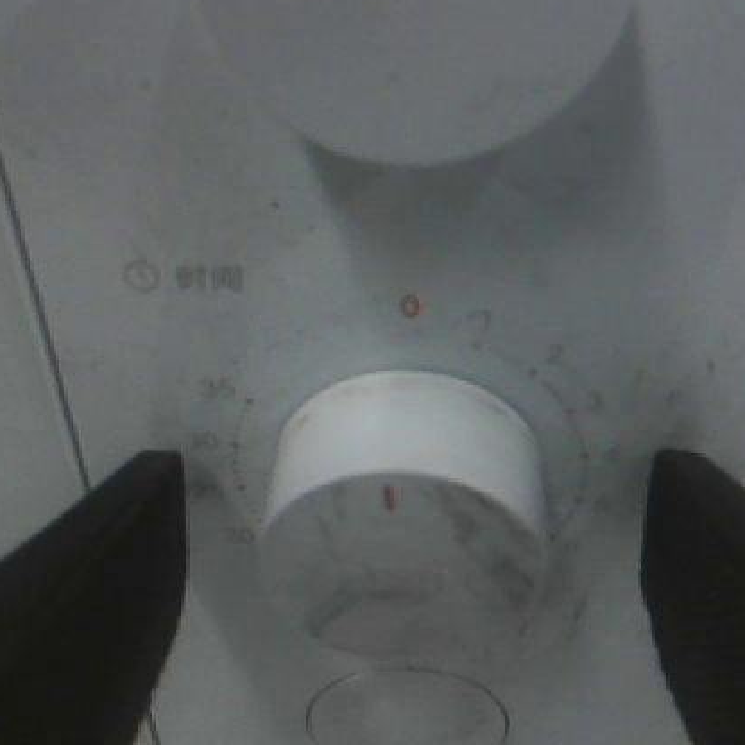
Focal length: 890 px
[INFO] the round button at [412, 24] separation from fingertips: 7.1 cm
